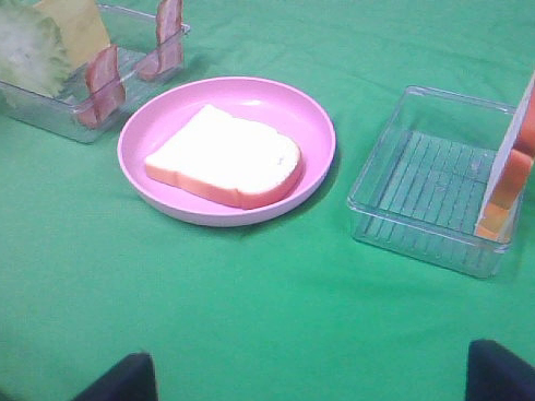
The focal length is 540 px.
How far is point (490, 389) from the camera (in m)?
0.106
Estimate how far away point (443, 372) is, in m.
0.393
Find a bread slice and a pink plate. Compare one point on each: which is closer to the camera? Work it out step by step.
Bread slice: at (227, 158), depth: about 50.3 cm
Pink plate: at (273, 103), depth: about 58.8 cm
Comparison: 50.3 < 58.8
Answer: bread slice
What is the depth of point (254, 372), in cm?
39.3
